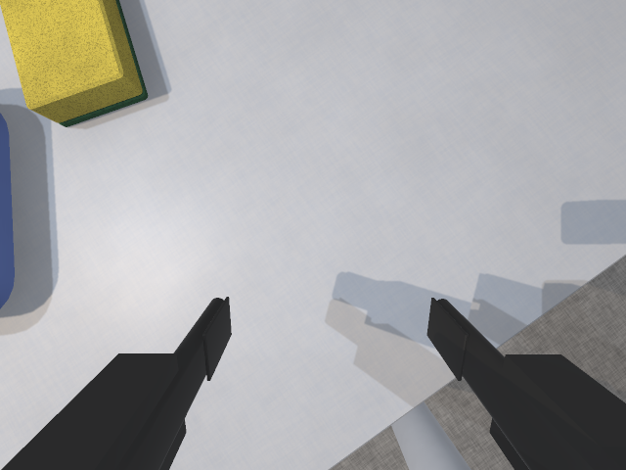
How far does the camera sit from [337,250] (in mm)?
214

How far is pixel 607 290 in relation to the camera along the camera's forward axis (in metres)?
0.98

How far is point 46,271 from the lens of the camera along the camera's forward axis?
22.1cm

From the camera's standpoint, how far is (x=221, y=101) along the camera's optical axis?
22.6 centimetres

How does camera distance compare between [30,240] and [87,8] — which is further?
[30,240]

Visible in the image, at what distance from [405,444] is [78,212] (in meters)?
0.60

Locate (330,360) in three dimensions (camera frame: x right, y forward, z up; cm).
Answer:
(1.3, 20.8, -9.4)

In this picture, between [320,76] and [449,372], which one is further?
[320,76]

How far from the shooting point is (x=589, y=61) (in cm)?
21.8

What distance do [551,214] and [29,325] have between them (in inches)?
16.12

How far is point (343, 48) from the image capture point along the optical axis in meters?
0.23

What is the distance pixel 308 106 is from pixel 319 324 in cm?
17.1

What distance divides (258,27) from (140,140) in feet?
0.44

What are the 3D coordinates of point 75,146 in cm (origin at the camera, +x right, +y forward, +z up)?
(-19.4, 22.8, 7.2)

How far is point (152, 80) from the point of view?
230 millimetres

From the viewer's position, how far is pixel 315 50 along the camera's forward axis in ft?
0.74

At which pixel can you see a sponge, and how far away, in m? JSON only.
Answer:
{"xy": [73, 58], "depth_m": 0.200}

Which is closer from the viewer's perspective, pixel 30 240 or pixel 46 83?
pixel 46 83
